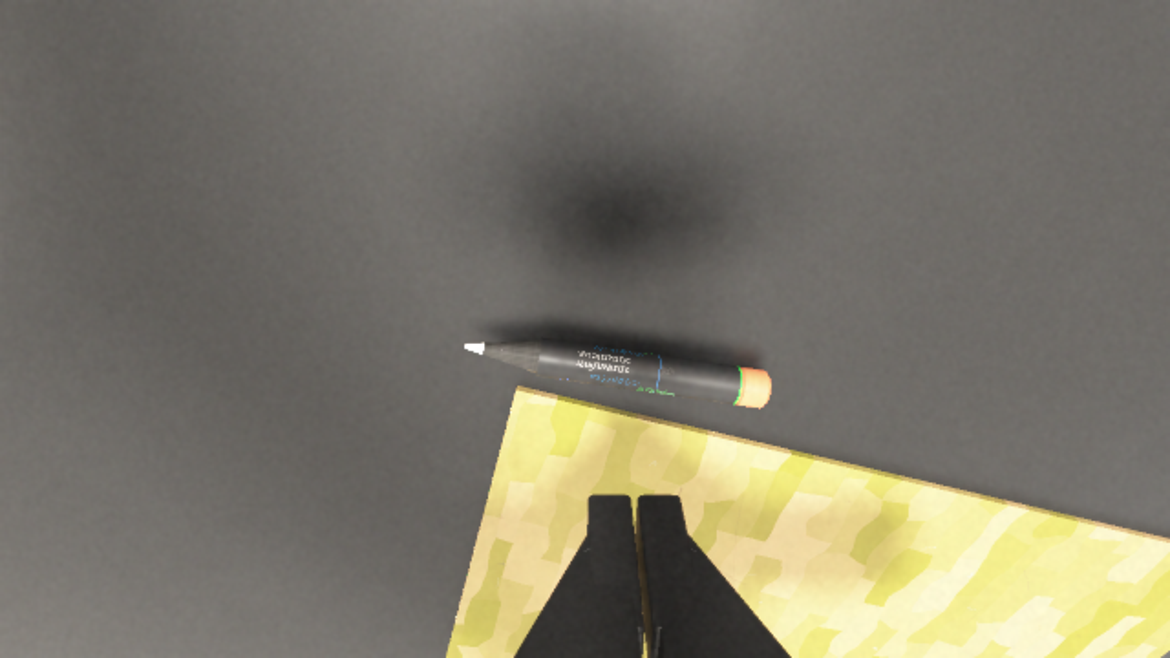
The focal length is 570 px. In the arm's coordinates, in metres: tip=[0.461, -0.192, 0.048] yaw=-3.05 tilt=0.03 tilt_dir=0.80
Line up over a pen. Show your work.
Pen: at (633, 370)
Going straight down, the gripper lands at: (622, 357)
Error right in the picture ≈ 0.004 m
Error up in the picture ≈ -0.003 m
Picture right, in the arm's axes = (cos(yaw), sin(yaw)) = (cos(-3.05), sin(-3.05)) = (-0.996, -0.091)
Picture up, in the arm's axes = (-sin(yaw), cos(yaw)) = (0.091, -0.996)
Move = error right × picture right + error up × picture up = 0.004 × (-0.996, -0.091) + (-0.003) × (0.091, -0.996) = (-0.004, 0.003) m
Goal = tip + move = (0.461, -0.192) + (-0.004, 0.003) = (0.457, -0.189) m
Length of the move = √((-0.004)² + 0.003²) = 0.005 m
Lined up before moving (within 0.02 m)? 0.005 < 0.02, so yes
